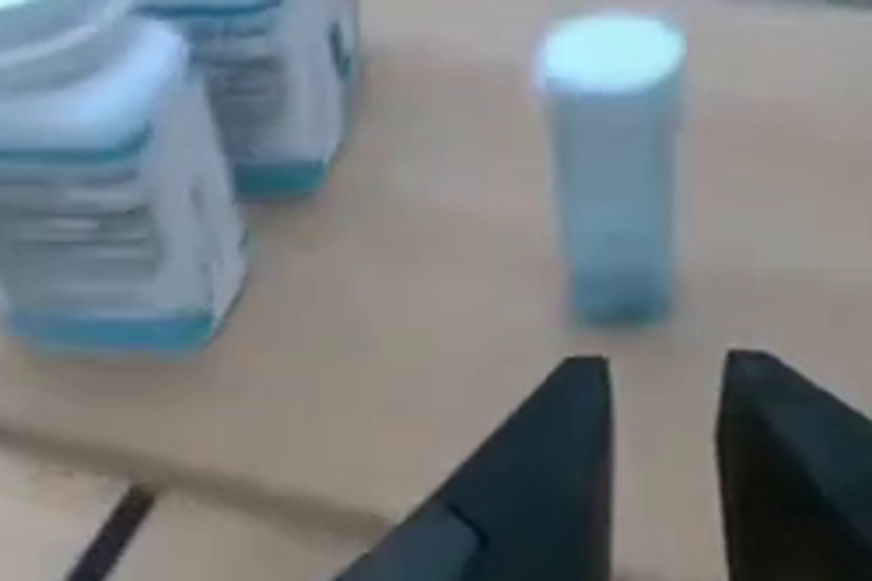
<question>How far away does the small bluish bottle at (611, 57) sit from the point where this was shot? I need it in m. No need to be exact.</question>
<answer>0.22 m.</answer>
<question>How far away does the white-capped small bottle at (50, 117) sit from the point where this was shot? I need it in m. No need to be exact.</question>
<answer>0.20 m.</answer>
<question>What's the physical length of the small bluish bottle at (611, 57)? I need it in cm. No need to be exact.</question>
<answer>6 cm.</answer>
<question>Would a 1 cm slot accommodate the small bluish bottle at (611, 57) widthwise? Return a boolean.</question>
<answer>False</answer>
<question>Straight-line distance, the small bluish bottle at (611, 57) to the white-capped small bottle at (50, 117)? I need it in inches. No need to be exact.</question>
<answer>4 in.</answer>
